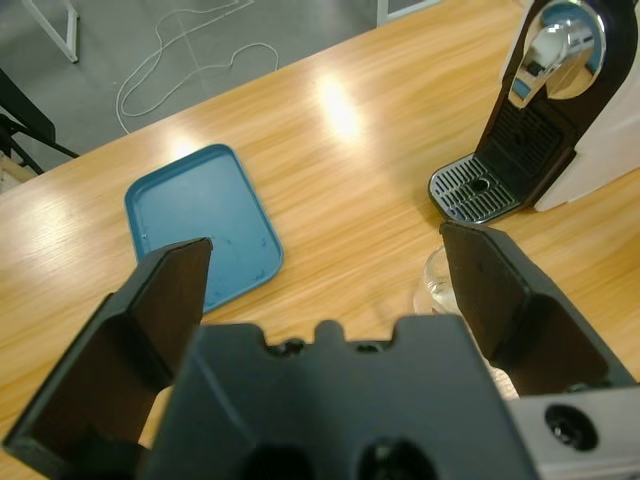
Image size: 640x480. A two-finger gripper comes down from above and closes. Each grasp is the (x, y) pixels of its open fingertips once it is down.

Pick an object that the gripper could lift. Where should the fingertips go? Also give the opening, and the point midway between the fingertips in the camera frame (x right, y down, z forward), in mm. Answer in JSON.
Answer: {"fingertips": [[243, 193], [261, 184]], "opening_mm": 28, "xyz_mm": [-102, -96, 405]}

